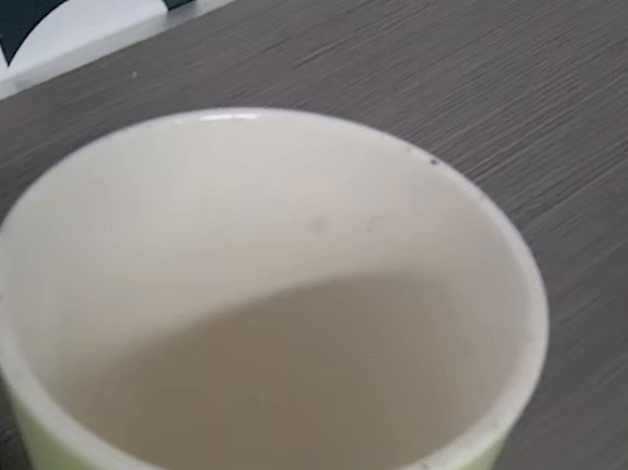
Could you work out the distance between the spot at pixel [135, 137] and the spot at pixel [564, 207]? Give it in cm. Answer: roughly 24.9 centimetres
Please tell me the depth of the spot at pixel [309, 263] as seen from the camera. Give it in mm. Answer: roughly 136 millimetres
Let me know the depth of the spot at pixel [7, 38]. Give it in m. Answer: roughly 0.356 metres
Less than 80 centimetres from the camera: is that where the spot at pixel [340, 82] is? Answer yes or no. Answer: yes
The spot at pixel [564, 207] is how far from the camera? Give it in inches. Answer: roughly 12.4 inches
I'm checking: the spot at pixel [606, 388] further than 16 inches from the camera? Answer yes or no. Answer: no
